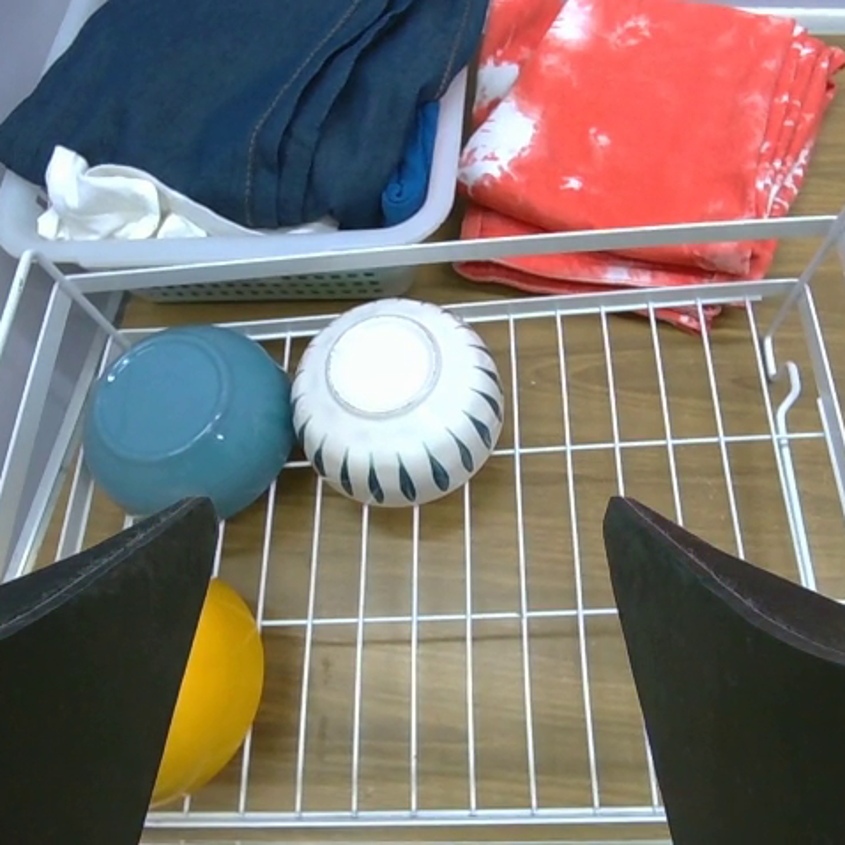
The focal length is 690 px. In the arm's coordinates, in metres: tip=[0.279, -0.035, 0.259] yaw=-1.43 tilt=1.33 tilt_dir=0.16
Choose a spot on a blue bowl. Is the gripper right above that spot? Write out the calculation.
Blue bowl: pixel (188, 419)
Where the gripper would land: (464, 664)
Error right in the picture: about -0.130 m
Error up in the picture: about 0.105 m
Picture right, in the arm's axes = (cos(yaw), sin(yaw)) = (cos(-1.43), sin(-1.43)) = (0.140, -0.990)
Picture up, in the arm's axes = (-sin(yaw), cos(yaw)) = (0.990, 0.140)
Move = error right * picture right + error up * picture up = -0.130 * (0.140, -0.990) + 0.105 * (0.990, 0.140) = (0.086, 0.143) m
Goal = tip + move = (0.279, -0.035) + (0.086, 0.143) = (0.365, 0.108) m
Length of the move = sqrt(0.086^2 + 0.143^2) = 0.167 m
Lined up (within 0.02 m)? 0.167 >= 0.02, so no
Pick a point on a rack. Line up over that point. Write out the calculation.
Rack: pixel (451, 685)
Where the gripper would land: (464, 664)
Error right in the picture: about -0.007 m
Error up in the picture: about -0.010 m
Picture right, in the arm's axes = (cos(yaw), sin(yaw)) = (cos(-1.43), sin(-1.43)) = (0.140, -0.990)
Picture up, in the arm's axes = (-sin(yaw), cos(yaw)) = (0.990, 0.140)
Move = error right * picture right + error up * picture up = -0.007 * (0.140, -0.990) + (-0.010) * (0.990, 0.140) = (-0.011, 0.006) m
Goal = tip + move = (0.279, -0.035) + (-0.011, 0.006) = (0.268, -0.029) m
Length of the move = sqrt((-0.011)^2 + 0.006^2) = 0.013 m
Lined up before the move (within 0.02 m)? 0.013 < 0.02, so yes
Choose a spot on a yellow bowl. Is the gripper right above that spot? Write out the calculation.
Yellow bowl: pixel (218, 699)
Where the gripper would land: (464, 664)
Error right in the picture: about -0.104 m
Error up in the picture: about -0.023 m
Picture right, in the arm's axes = (cos(yaw), sin(yaw)) = (cos(-1.43), sin(-1.43)) = (0.140, -0.990)
Picture up, in the arm's axes = (-sin(yaw), cos(yaw)) = (0.990, 0.140)
Move = error right * picture right + error up * picture up = -0.104 * (0.140, -0.990) + (-0.023) * (0.990, 0.140) = (-0.037, 0.100) m
Goal = tip + move = (0.279, -0.035) + (-0.037, 0.100) = (0.242, 0.065) m
Length of the move = sqrt((-0.037)^2 + 0.100^2) = 0.107 m
Lined up (within 0.02 m)? 0.107 >= 0.02, so no
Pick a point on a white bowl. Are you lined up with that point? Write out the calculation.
White bowl: pixel (395, 389)
Where the gripper would land: (464, 664)
Error right in the picture: about -0.025 m
Error up in the picture: about 0.111 m
Picture right, in the arm's axes = (cos(yaw), sin(yaw)) = (cos(-1.43), sin(-1.43)) = (0.140, -0.990)
Picture up, in the arm's axes = (-sin(yaw), cos(yaw)) = (0.990, 0.140)
Move = error right * picture right + error up * picture up = -0.025 * (0.140, -0.990) + 0.111 * (0.990, 0.140) = (0.106, 0.040) m
Goal = tip + move = (0.279, -0.035) + (0.106, 0.040) = (0.385, 0.005) m
Length of the move = sqrt(0.106^2 + 0.040^2) = 0.113 m
Lined up (within 0.02 m)? 0.113 >= 0.02, so no
